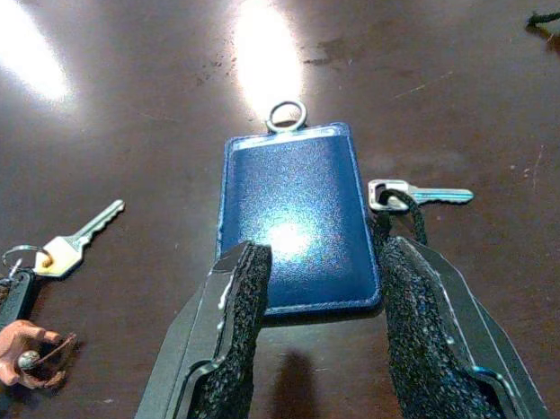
extra depth of pixel 127,133 over the blue card holder at pixel 295,219 (meters)	0.061
extra depth of pixel 132,251 over pixel 27,360 (meters)	0.034
extra depth of pixel 511,92 over pixel 416,219 (meters)	0.041
extra depth of pixel 51,21 over pixel 443,219 (meters)	0.171
est. distance pixel 27,360 to the blue card holder at pixel 295,219 (meters)	0.120
pixel 132,251 ↔ pixel 511,92 distance (meters)	0.214
